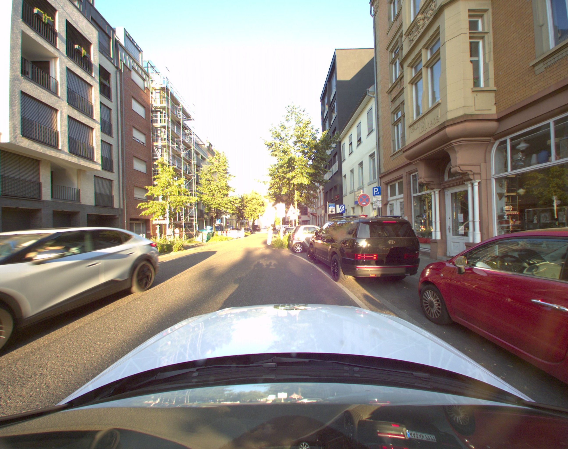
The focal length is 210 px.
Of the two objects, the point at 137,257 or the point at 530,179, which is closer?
the point at 137,257

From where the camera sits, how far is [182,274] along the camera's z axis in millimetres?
6826

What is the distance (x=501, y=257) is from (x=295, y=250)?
9.56 metres

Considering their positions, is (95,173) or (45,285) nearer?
(45,285)

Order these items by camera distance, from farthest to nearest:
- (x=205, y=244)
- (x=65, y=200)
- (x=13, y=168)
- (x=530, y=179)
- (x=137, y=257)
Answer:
(x=205, y=244), (x=65, y=200), (x=13, y=168), (x=530, y=179), (x=137, y=257)

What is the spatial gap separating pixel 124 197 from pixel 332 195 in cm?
2133

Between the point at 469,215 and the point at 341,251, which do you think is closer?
the point at 341,251

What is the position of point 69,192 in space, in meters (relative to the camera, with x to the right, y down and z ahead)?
(-14.87, -2.05, 14.48)

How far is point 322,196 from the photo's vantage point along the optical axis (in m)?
33.0

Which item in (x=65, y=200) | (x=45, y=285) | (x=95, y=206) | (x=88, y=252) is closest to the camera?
(x=45, y=285)

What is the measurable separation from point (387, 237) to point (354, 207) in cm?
1501

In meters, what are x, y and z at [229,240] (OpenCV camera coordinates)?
(-7.14, 2.07, 25.79)

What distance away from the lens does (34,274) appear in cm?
296

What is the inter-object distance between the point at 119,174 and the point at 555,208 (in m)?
25.0

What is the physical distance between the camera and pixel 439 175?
8.32m

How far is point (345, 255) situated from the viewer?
5.13m

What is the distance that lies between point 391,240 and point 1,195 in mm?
17312

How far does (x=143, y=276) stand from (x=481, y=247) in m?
6.57

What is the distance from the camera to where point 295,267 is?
7693mm

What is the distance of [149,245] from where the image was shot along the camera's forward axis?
18.1 ft

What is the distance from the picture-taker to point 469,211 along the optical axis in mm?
6941

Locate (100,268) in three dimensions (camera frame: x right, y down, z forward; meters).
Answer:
(-3.53, 0.84, 3.99)

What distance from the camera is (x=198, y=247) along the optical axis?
17.2m
